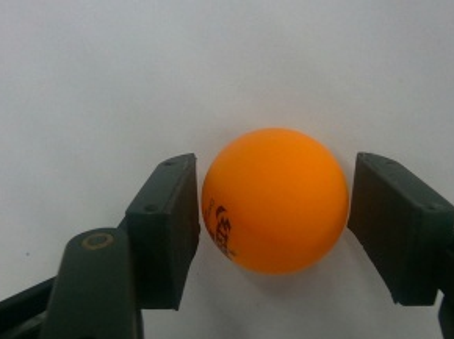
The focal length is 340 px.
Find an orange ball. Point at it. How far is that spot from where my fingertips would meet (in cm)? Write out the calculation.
Where the fingertips would meet: pixel (278, 207), depth ≈ 11.2 cm
Orange ball: pixel (274, 202), depth ≈ 8.2 cm
Ahead = object depth - fingertip depth = 8.2 - 11.2 = -3.0 cm
Right of the fingertips ≈ -0.3 cm
Down from the fingertips ≈ -0.3 cm
Total distance = √(ahead² + right² + down²) = √((-3.0)² + (-0.3)² + (-0.3)²) = 3.0 cm
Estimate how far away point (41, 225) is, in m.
0.121
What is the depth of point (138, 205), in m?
0.075
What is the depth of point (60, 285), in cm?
5.9
